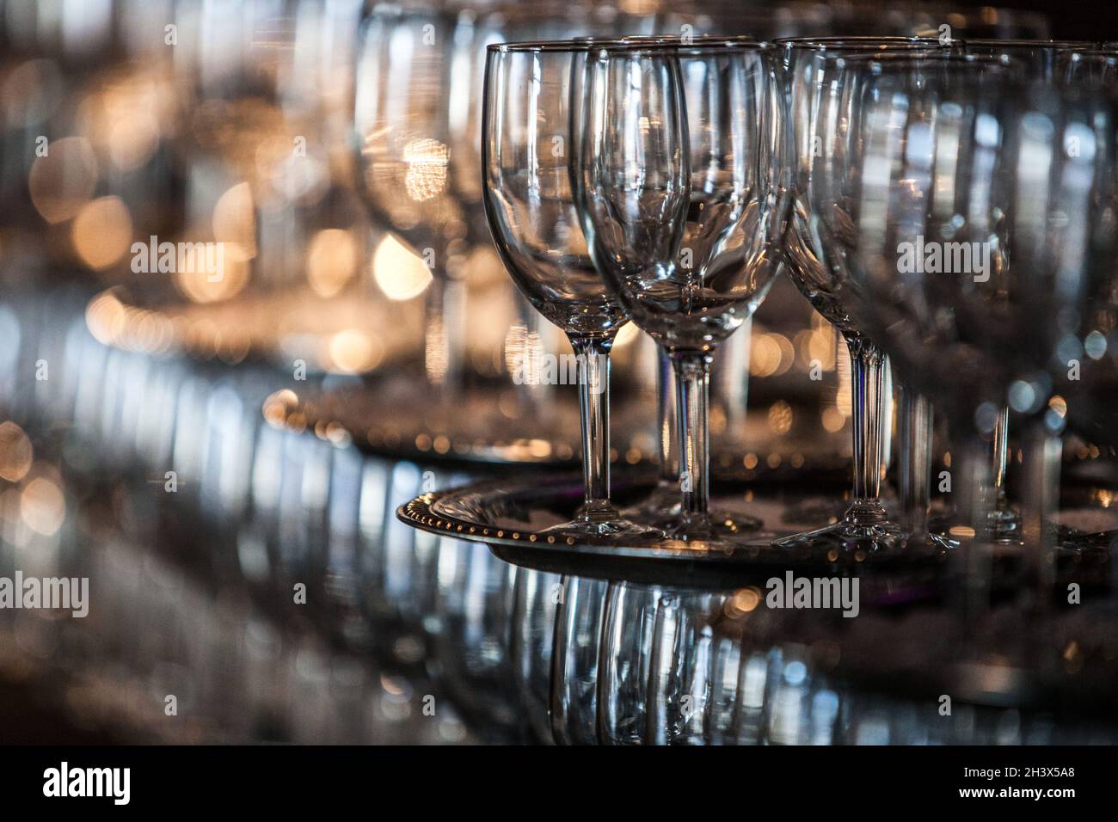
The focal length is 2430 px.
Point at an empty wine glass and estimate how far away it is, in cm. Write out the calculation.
Pixel: (826, 265)
Opposite edges: (826, 41), (862, 556)
Apparent size = √((862 − 826)² + (556 − 41)²) = 516 px
Physical size ≈ 16.3 cm
Depth = focal length × physical size ÷ apparent size = 2430 × 16.3 ÷ 516 = 76.8 cm
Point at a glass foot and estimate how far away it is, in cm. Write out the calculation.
Pixel: (603, 525)
Opposite edges: (540, 531), (663, 532)
Apparent size = √((663 − 540)² + (532 − 531)²) = 123 px
Physical size ≈ 4.3 cm
Depth = focal length × physical size ÷ apparent size = 2430 × 4.3 ÷ 123 = 85.0 cm
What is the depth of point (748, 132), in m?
0.808
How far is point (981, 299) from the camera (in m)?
0.669
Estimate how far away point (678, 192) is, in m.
0.803
